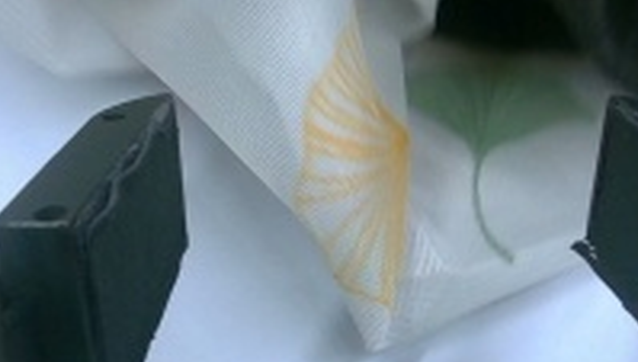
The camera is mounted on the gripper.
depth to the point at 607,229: 0.10 metres.
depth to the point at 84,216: 0.08 metres.
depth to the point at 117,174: 0.08 metres.
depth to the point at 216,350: 0.15 metres.
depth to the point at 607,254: 0.10 metres.
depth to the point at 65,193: 0.08 metres.
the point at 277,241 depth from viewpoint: 0.16 metres.
